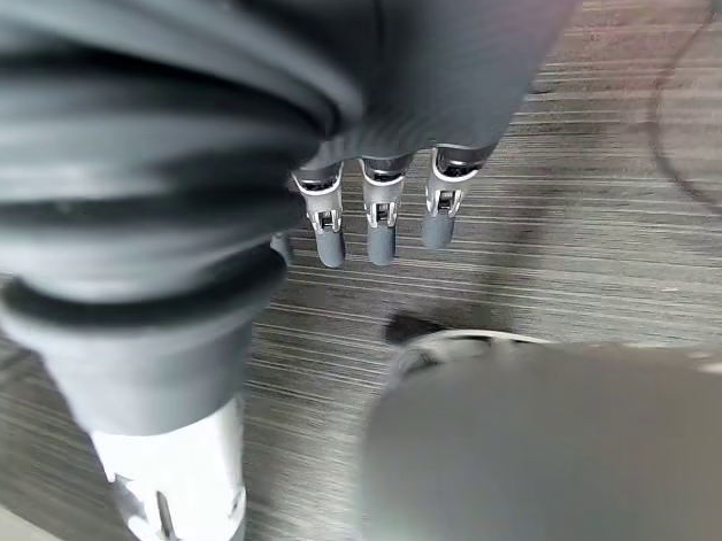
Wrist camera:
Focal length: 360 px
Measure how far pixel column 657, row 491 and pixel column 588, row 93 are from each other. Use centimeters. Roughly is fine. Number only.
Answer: 69
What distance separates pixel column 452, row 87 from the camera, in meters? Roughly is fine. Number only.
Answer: 0.09
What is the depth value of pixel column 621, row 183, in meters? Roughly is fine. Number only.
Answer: 0.59
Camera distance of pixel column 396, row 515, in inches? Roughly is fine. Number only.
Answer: 3
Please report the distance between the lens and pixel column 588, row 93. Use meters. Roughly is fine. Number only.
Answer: 0.62
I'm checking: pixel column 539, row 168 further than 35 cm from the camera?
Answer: Yes.
